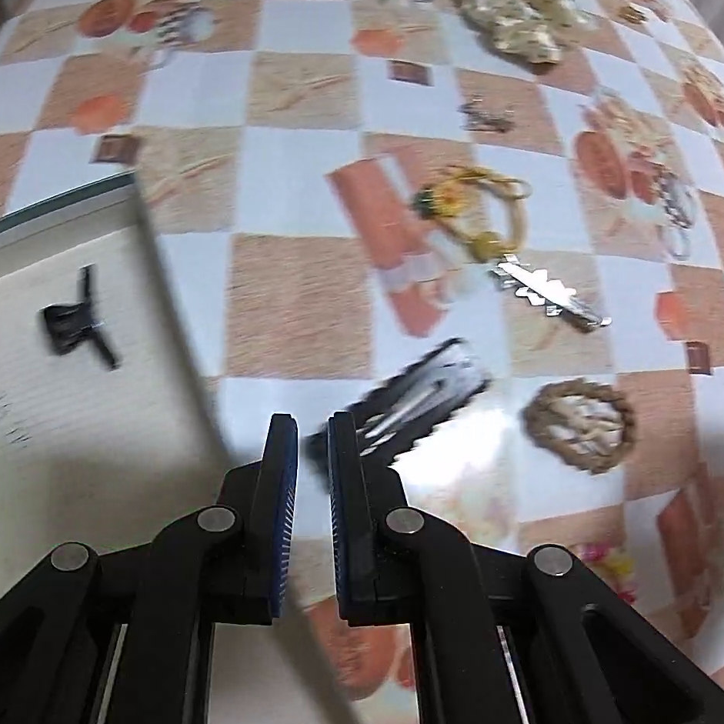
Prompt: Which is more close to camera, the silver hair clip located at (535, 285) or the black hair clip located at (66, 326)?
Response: the black hair clip

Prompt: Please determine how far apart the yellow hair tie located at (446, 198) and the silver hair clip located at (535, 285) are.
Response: 74 mm

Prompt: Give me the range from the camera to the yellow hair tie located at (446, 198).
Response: 268 mm

